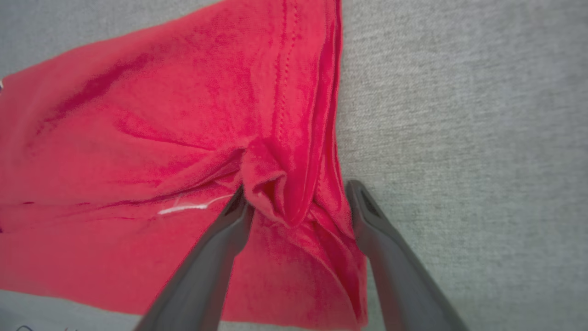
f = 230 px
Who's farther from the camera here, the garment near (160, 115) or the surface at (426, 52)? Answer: the garment near (160, 115)
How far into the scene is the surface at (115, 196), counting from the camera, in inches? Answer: 4.6 inches
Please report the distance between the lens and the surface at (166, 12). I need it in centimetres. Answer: 10.9 centimetres
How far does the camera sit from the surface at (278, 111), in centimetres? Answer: 9.5 centimetres
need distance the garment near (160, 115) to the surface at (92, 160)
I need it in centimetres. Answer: 5.0 centimetres
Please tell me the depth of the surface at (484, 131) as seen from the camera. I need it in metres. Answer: 0.078 metres
